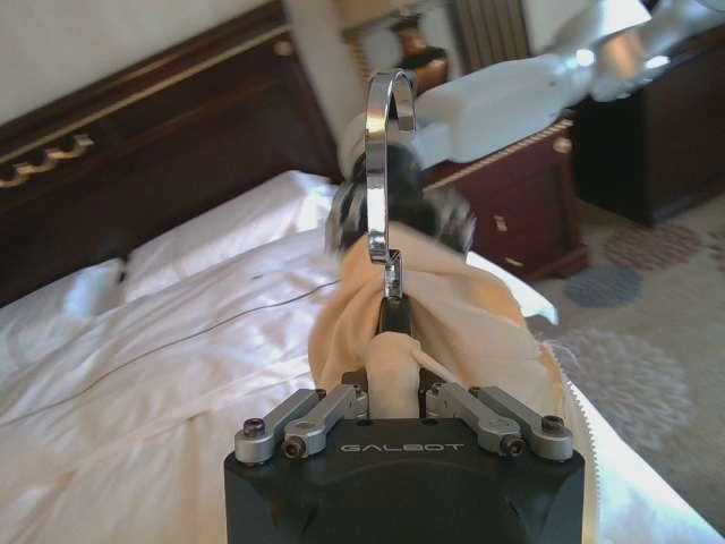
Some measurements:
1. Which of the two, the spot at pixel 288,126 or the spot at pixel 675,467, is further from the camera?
the spot at pixel 288,126
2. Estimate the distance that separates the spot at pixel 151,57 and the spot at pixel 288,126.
1.6 ft
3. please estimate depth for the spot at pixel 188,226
5.1 ft
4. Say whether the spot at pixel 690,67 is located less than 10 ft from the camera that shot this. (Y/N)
Y
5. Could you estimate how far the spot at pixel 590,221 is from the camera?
6.1 ft
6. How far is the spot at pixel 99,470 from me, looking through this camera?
2.6 ft
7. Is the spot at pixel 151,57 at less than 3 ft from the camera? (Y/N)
N
